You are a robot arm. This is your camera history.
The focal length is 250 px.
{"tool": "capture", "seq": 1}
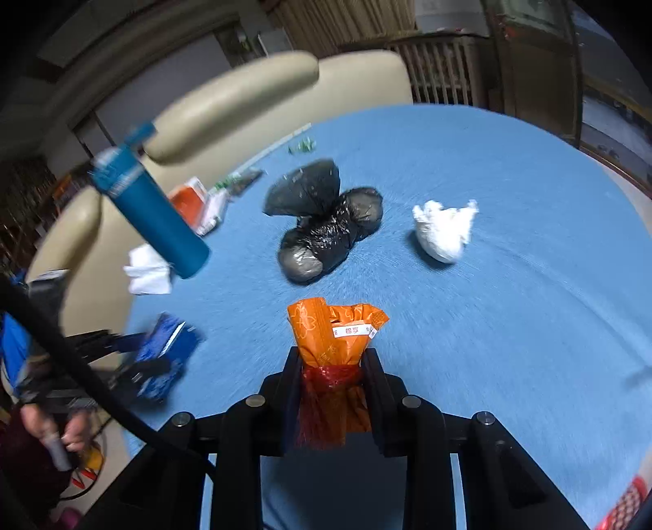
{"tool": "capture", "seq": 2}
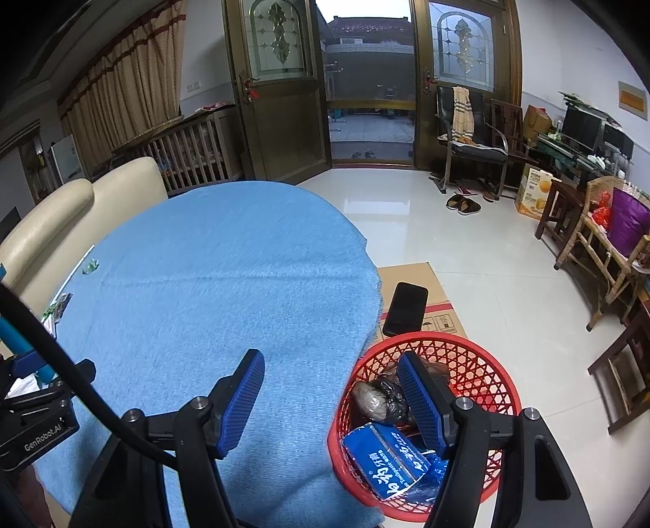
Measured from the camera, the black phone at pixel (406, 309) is 500 mm away.
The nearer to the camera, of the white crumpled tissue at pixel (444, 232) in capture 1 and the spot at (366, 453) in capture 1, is the spot at (366, 453) in capture 1.
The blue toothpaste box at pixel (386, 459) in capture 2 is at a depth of 213 mm.
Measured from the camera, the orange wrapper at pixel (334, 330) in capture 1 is 121 mm away.
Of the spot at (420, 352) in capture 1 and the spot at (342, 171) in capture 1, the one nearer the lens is the spot at (420, 352) in capture 1.
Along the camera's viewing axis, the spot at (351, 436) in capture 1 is 145 mm out.
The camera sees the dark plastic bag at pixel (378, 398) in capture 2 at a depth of 259 mm.
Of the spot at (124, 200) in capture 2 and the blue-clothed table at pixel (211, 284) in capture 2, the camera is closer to the blue-clothed table at pixel (211, 284) in capture 2.
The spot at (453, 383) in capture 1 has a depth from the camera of 144 mm.
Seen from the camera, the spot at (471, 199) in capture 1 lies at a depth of 239 mm.
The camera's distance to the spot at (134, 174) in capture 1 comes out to 200 mm.
